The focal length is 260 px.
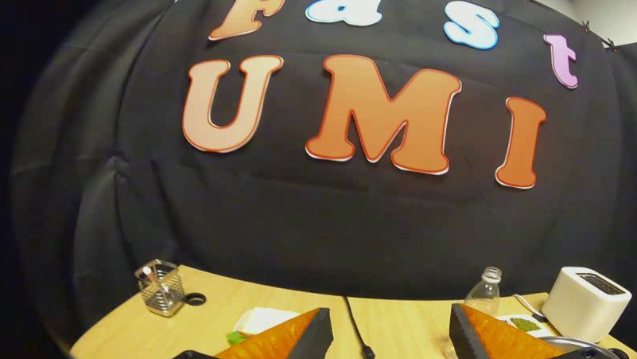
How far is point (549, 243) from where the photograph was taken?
0.55 m

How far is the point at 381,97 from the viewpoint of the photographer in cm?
58.5

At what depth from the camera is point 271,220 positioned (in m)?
0.66

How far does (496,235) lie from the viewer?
1.891 ft

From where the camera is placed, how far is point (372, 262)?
0.64 m

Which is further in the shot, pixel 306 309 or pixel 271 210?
pixel 271 210

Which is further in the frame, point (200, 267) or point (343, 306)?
point (200, 267)

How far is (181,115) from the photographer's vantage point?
2.179 feet

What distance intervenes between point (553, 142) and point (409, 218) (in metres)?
0.54

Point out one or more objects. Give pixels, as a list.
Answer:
- mesh holder [160,288]

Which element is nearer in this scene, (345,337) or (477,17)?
(345,337)

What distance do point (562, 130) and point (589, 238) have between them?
514mm

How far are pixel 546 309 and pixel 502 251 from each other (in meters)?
0.25

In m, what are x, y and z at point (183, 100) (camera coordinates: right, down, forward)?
(-0.427, -0.270, 0.663)

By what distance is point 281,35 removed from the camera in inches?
24.65

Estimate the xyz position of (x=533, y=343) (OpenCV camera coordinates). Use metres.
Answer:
(0.090, 0.085, 0.059)

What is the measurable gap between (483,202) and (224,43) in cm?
93.4

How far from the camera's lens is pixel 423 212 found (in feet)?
1.97
